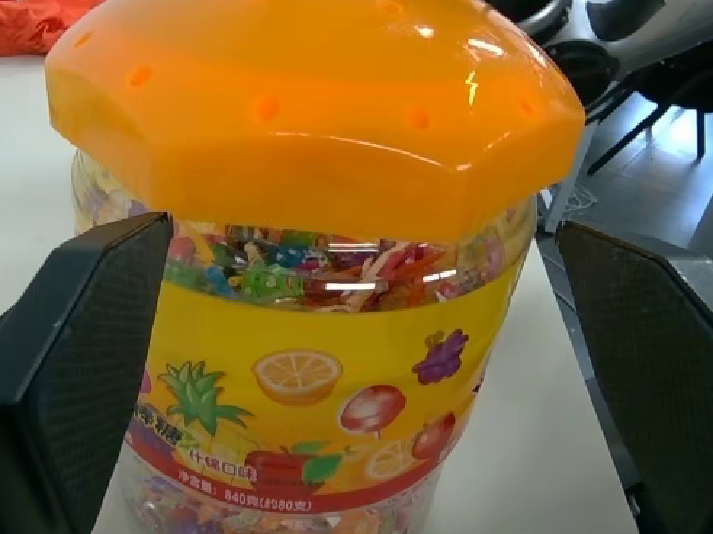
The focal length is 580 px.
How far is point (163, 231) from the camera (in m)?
0.10
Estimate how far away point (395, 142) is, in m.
0.10
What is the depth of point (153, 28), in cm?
11.1
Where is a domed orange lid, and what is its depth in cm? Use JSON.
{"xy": [315, 90], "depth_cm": 9.8}
